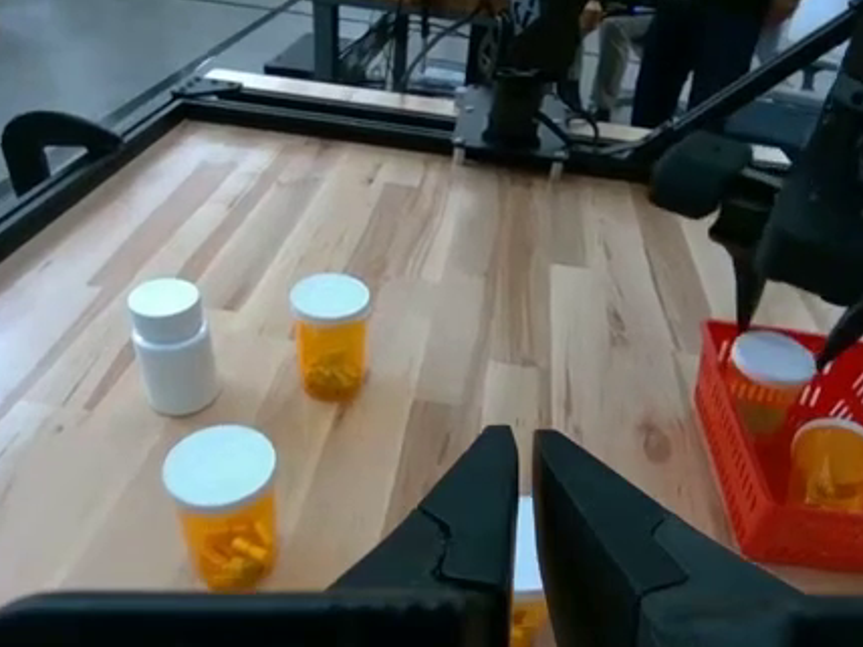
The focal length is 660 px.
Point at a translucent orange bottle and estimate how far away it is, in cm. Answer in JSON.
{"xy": [329, 295], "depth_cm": 37.7}
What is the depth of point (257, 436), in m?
0.284
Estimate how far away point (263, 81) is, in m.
0.804
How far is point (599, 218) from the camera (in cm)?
63.9
